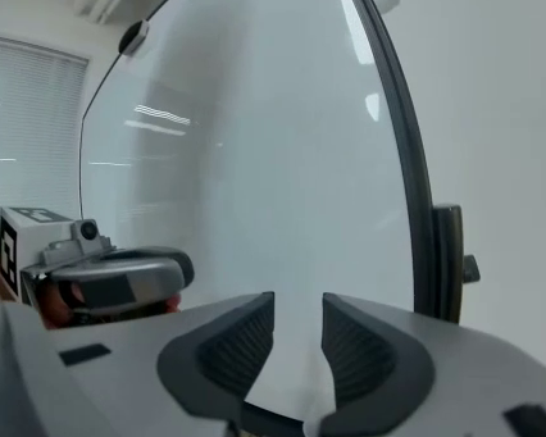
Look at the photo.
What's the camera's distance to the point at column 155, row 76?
The camera is 0.300 meters from the point at column 155, row 76.
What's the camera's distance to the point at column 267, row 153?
The camera is 0.199 meters from the point at column 267, row 153.
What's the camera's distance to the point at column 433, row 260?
The camera is 0.127 meters from the point at column 433, row 260.
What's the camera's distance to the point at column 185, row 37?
The camera is 0.249 meters from the point at column 185, row 37.
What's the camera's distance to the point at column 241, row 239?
The camera is 0.232 meters from the point at column 241, row 239.
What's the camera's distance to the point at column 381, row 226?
The camera is 0.153 meters from the point at column 381, row 226.
